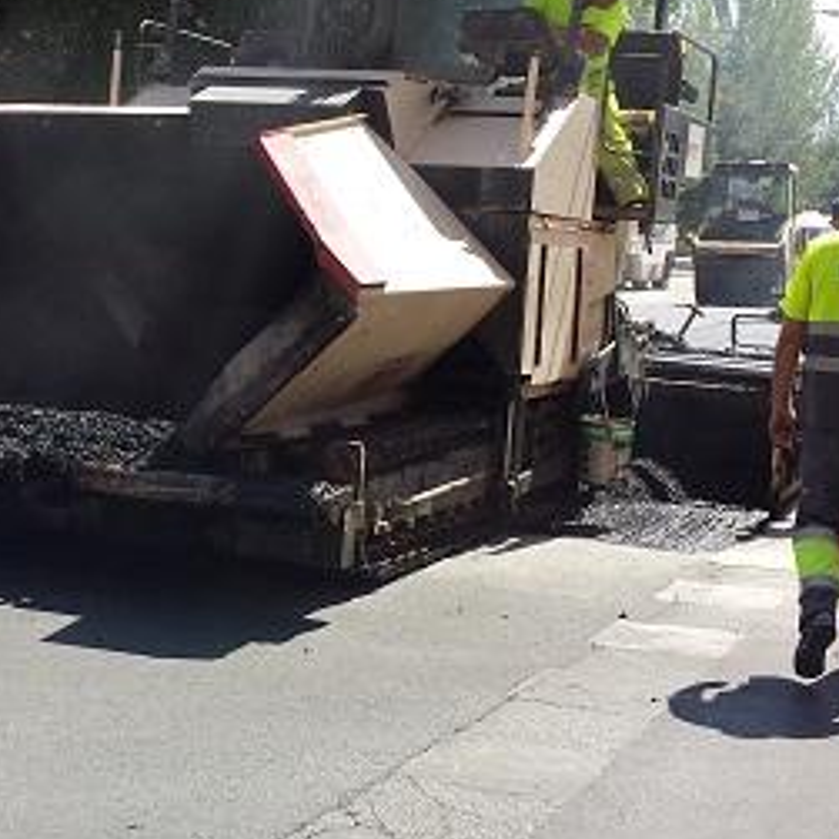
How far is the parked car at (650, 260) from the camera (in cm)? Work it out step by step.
Endpoints: (651, 223), (650, 290)
Physical size ≈ 34.4 cm
Apparent size = √((651 - 650)² + (290 - 223)²) = 67 px
Focal length ≈ 1860 px
Depth = focal length · physical size / apparent size = 1860 · 34.4 / 67 = 955.0 cm
